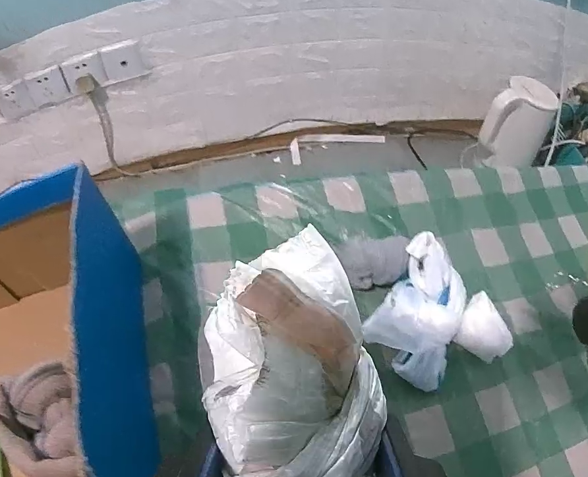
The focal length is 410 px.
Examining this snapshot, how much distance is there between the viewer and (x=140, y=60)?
70.9 centimetres

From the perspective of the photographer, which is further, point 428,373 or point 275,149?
point 275,149

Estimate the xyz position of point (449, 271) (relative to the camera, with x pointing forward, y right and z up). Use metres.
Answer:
(0.279, 0.113, -0.021)

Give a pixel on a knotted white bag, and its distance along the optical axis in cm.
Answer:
(422, 309), 26.0 cm

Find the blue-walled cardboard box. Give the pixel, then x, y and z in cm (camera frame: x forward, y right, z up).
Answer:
[103,294], at (20.8, -10.7, -2.8)

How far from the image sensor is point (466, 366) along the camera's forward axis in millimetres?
272

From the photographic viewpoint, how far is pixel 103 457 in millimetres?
138

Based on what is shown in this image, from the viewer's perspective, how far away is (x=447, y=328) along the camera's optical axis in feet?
0.848

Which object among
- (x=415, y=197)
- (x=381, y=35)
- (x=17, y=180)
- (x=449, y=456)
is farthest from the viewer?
(x=17, y=180)

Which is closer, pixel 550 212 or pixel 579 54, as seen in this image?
pixel 550 212

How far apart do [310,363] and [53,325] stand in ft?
0.928

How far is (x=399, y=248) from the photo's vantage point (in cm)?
28.8

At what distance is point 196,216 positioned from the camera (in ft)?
1.063

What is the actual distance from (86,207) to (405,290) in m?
0.212

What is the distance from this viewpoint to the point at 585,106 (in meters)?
0.900

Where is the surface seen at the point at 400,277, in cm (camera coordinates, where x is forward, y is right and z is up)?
(28.8, 7.8, -2.7)

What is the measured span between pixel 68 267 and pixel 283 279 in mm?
260

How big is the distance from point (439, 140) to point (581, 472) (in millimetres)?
888

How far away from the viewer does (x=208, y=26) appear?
2.260ft
